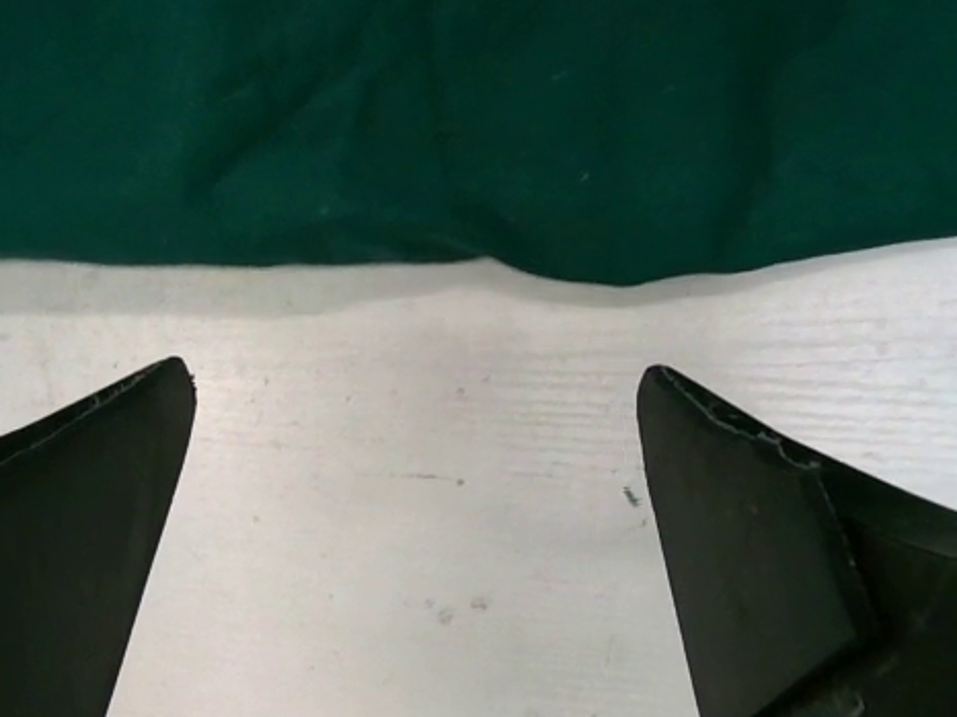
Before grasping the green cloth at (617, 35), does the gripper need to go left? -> No.
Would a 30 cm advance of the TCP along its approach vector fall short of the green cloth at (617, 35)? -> No.
